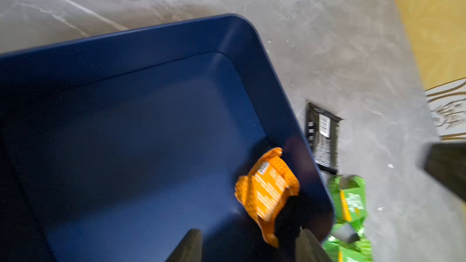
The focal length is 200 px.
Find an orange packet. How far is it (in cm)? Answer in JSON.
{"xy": [264, 193], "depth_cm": 18.0}
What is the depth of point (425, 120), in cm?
37.8
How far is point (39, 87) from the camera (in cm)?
13.0
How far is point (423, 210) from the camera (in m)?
0.324
